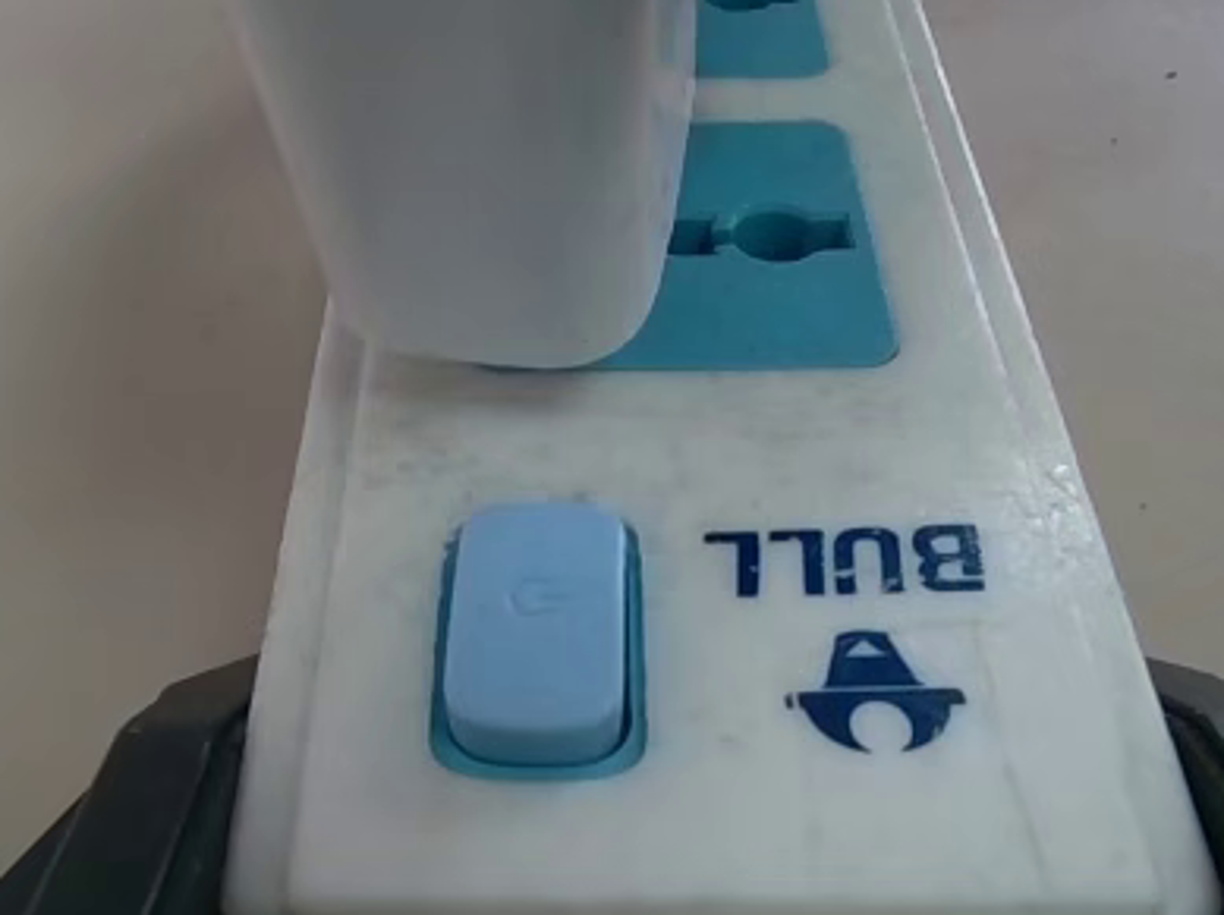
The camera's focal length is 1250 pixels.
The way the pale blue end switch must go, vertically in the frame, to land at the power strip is down.
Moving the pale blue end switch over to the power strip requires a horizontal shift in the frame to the right.
